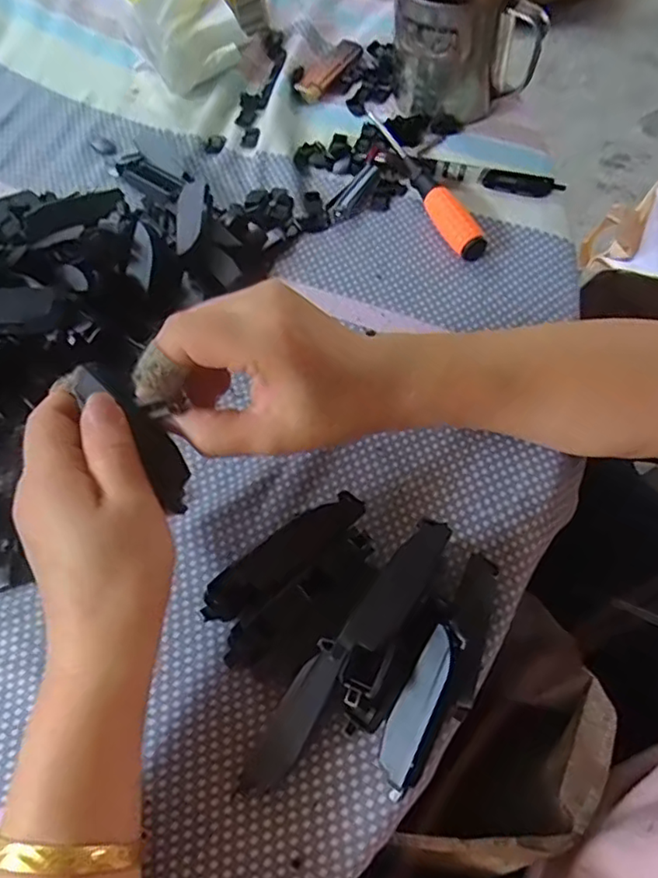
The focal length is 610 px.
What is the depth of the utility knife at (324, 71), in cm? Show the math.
Edge pixels: (354, 42), (301, 98)
Physical span parallel to the image plane: about 6.5 cm
Span in the image = sqrt((354 - 301)^2 + (98 - 42)^2) = 77 px
Depth = focal length * physical span / span in the image = 610 * 6.5 / 77 = 51.5 cm
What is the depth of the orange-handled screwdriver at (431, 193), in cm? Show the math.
Edge pixels: (370, 111), (475, 261)
Physical span parallel to the image plane: about 12.8 cm
Span in the image = sqrt((475 - 370)^2 + (261 - 111)^2) = 183 px
Depth = focal length * physical span / span in the image = 610 * 12.8 / 183 = 42.7 cm
